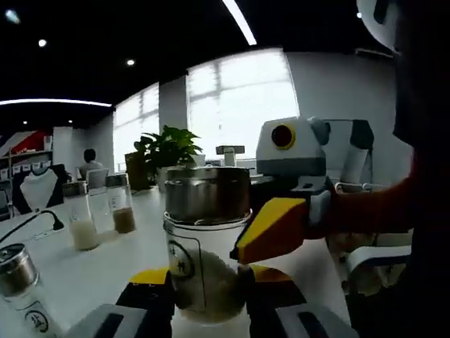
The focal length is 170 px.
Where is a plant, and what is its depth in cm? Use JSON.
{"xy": [171, 148], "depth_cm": 88.1}
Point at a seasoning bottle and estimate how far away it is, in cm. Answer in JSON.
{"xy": [119, 193], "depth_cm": 31.2}
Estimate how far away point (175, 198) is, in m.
0.080
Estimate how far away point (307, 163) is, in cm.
14.5
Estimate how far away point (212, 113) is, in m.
2.452
